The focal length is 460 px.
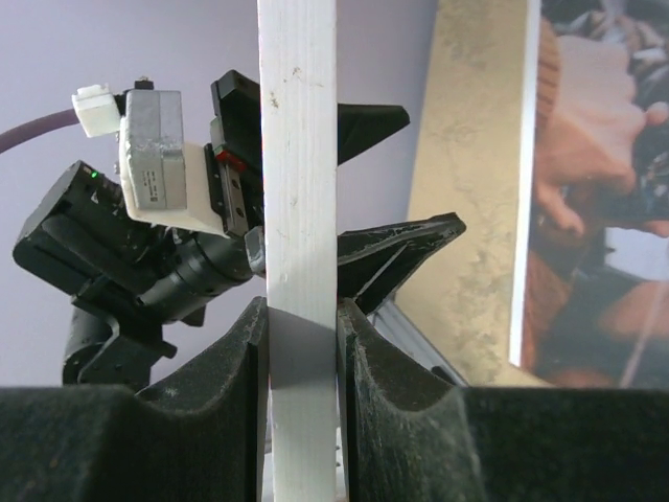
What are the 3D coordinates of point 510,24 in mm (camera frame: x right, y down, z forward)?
(178, -230, 472)

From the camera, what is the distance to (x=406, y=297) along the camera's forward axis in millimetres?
723

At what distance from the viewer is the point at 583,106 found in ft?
1.306

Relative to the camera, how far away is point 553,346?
17.56 inches

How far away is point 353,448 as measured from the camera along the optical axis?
0.304 ft

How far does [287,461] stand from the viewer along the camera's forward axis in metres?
0.133

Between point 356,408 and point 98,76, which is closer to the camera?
point 356,408

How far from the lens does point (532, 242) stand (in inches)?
18.23

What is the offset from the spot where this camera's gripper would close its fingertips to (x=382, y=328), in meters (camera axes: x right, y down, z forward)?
(0.093, 0.121, 0.662)

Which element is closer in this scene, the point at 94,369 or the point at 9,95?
the point at 94,369

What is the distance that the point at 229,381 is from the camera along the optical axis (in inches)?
3.05

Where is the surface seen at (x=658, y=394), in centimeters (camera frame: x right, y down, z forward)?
(2.4, 1.1, 3.5)

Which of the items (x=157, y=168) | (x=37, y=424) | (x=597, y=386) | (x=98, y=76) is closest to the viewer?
(x=37, y=424)

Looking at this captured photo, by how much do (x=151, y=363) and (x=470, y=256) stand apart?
0.395 meters

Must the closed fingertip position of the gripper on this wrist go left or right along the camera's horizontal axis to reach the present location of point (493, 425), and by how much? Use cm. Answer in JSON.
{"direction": "right", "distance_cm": 2.2}

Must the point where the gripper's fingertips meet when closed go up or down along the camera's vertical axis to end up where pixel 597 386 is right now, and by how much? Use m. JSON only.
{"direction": "down", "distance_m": 0.100}

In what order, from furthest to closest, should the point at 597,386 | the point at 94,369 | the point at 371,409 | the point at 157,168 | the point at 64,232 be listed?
the point at 597,386, the point at 94,369, the point at 64,232, the point at 157,168, the point at 371,409

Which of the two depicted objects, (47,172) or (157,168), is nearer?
(157,168)

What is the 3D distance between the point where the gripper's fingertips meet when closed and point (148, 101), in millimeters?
118

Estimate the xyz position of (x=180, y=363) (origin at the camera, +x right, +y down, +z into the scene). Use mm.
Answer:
(-247, 179, 708)

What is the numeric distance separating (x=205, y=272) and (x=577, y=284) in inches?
12.94

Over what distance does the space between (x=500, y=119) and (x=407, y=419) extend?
0.508m

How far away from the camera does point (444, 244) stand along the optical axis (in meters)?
0.254

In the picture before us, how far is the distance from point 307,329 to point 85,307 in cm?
21.1

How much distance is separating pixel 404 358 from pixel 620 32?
38.8 centimetres

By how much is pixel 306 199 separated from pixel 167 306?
0.661ft

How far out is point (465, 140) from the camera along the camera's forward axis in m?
0.556
